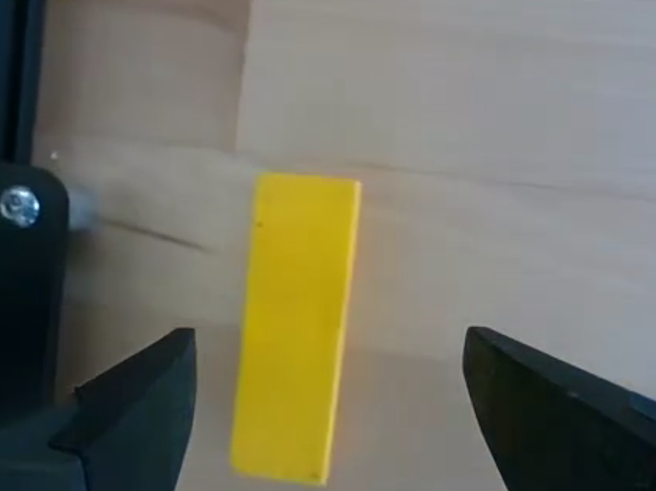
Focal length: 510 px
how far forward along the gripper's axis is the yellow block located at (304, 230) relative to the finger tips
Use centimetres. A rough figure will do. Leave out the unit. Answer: 3
